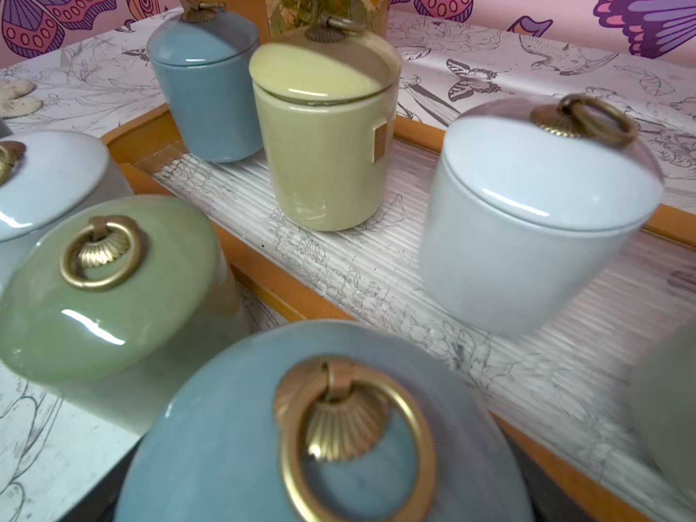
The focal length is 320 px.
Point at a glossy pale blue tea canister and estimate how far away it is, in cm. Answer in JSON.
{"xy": [324, 429], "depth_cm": 5.6}
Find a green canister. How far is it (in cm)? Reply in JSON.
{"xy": [119, 305], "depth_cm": 10.5}
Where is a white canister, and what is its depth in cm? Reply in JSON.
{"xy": [549, 185], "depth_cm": 10.8}
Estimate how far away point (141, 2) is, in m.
0.601
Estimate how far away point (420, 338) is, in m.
0.175
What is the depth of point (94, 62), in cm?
43.6
